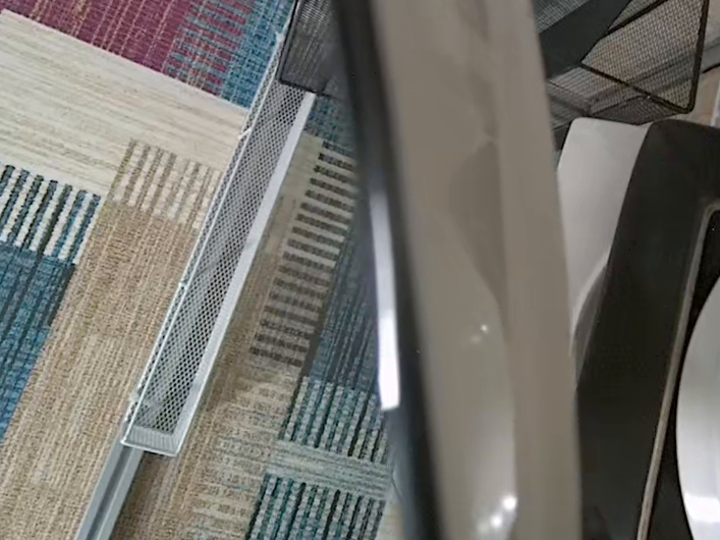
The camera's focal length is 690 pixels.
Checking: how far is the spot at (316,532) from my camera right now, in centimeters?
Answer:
around 86.0 centimeters
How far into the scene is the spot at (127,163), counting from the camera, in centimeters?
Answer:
around 82.4 centimeters
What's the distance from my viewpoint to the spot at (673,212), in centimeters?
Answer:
around 27.0 centimeters
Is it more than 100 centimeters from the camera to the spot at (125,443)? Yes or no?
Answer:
no
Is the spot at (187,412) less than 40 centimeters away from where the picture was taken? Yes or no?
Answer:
no
